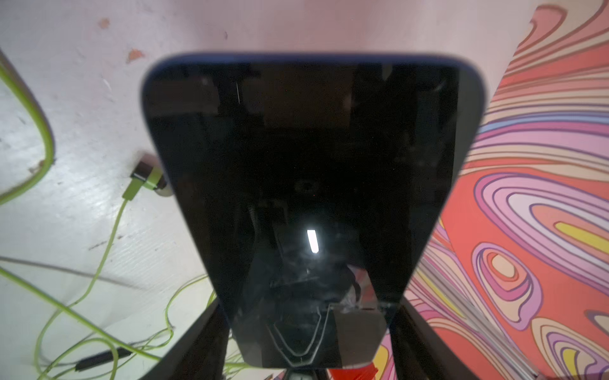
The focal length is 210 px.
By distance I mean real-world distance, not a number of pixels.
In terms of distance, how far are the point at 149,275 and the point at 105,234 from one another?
52 mm

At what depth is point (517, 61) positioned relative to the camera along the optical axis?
32.1 cm

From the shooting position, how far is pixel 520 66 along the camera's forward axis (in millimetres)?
320

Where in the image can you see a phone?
(306, 184)

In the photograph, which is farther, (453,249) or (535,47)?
(453,249)

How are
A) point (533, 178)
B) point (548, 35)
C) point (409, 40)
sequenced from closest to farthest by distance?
point (409, 40)
point (548, 35)
point (533, 178)

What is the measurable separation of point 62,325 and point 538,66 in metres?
0.591

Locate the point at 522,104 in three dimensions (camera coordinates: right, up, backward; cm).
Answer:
(35.1, 12.5, -34.4)

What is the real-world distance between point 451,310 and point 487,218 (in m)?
0.391

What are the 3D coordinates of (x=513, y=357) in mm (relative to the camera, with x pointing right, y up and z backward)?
(604, -463, -615)

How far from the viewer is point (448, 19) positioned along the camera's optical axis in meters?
0.185

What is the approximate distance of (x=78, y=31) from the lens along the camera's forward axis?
0.081 meters

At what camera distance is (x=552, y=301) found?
0.467 metres

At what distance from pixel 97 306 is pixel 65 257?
0.056 meters

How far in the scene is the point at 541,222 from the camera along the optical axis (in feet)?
1.350

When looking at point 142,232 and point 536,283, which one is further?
point 536,283

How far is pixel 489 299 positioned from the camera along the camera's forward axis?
2.028 feet

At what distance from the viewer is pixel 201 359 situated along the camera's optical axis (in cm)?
7.0
